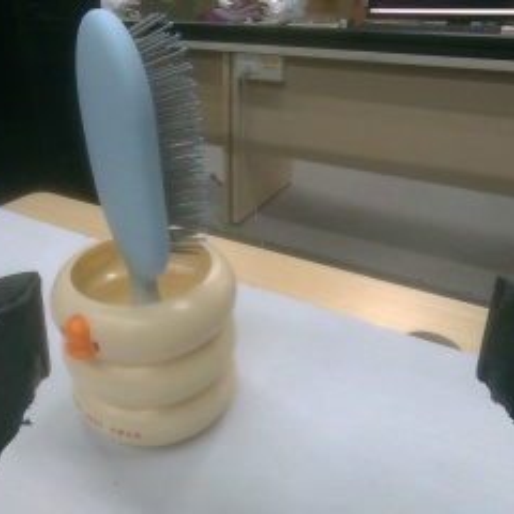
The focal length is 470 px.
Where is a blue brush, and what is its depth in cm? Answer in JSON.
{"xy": [133, 82], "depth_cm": 15.8}
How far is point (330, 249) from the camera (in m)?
1.810
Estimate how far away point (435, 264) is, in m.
1.719
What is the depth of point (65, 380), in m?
0.319
